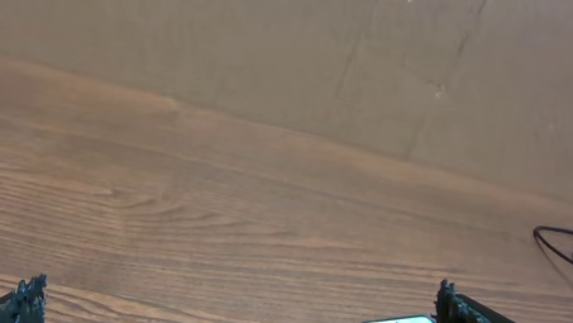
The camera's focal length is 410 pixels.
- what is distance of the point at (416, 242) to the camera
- 18.7 in
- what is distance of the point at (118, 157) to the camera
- 16.7 in
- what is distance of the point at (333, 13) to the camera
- 22.6 in
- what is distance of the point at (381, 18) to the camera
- 23.0 in
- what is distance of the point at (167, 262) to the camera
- 12.7 in
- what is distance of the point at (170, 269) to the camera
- 12.6 in
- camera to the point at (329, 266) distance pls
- 15.3 in
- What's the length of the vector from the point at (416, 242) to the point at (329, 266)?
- 5.4 in
